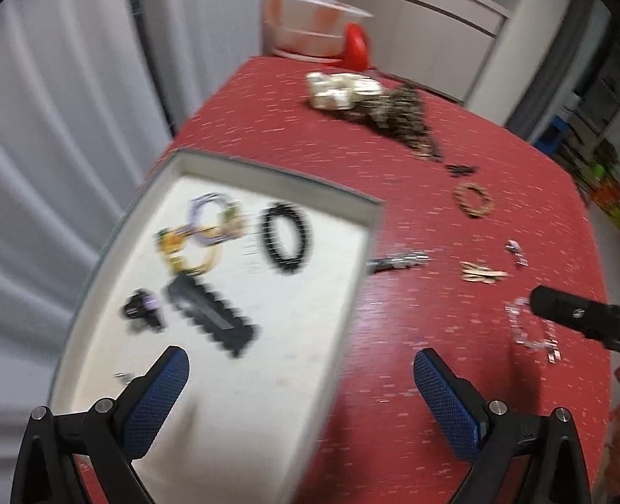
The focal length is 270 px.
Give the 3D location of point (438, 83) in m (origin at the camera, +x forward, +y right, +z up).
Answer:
(1.344, 0.841, 1.108)

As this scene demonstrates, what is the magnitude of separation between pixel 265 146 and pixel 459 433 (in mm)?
306

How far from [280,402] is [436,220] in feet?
0.76

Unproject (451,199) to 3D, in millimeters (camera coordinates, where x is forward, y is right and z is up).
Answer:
(283, 168, 65)

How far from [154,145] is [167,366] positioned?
525 millimetres

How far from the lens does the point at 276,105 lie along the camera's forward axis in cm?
33.3

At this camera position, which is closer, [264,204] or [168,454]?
[168,454]

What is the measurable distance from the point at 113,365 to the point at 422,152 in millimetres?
412

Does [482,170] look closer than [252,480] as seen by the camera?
No

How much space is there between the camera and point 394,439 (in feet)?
0.54

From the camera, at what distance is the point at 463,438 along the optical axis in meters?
0.06

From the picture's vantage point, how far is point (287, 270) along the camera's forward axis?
21.9cm

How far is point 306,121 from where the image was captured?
31.9 centimetres

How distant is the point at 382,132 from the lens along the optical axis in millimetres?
325

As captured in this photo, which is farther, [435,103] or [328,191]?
[435,103]

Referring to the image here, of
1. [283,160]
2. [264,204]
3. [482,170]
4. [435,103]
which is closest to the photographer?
[264,204]

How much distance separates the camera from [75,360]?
151 millimetres

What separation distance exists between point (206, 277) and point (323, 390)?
12.9cm

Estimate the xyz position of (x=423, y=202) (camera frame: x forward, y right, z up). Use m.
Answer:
(0.274, 0.125, 0.055)

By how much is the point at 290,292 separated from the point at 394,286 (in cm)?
9.0

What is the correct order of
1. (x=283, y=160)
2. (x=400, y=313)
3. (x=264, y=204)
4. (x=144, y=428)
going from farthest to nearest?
(x=283, y=160), (x=264, y=204), (x=400, y=313), (x=144, y=428)

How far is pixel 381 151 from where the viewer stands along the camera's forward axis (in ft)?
1.00

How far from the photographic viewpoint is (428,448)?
16.2 centimetres
